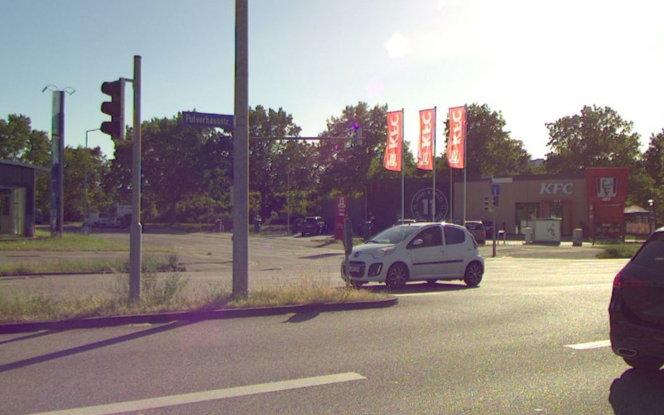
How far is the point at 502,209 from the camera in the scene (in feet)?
210

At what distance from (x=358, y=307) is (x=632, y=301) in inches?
192

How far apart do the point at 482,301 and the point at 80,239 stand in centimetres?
2437

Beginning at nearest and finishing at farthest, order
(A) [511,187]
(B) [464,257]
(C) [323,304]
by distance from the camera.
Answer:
1. (C) [323,304]
2. (B) [464,257]
3. (A) [511,187]

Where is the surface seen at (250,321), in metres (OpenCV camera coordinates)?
(-1.10, 1.45, 8.85)

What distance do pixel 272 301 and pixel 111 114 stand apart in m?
3.45

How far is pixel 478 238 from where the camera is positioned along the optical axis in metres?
16.3

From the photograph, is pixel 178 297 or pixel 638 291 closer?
pixel 638 291

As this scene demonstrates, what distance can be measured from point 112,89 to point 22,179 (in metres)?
31.3

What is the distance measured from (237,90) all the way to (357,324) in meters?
3.94

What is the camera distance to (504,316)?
9598 mm

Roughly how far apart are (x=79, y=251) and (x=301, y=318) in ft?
61.6

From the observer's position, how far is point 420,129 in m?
46.0

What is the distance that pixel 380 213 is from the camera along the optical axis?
66.6 metres

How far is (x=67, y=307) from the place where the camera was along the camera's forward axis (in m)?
8.49

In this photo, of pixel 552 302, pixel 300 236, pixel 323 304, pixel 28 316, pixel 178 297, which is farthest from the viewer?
pixel 300 236

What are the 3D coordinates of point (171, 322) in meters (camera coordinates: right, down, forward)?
(-2.05, 1.40, 8.44)

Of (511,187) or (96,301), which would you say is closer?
(96,301)

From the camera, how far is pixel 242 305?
962cm

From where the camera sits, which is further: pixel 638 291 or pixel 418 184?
pixel 418 184

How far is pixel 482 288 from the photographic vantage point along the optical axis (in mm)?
13409

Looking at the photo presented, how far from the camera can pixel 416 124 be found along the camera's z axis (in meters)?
46.3

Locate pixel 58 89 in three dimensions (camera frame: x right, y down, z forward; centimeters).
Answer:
(-1442, -595, 3442)
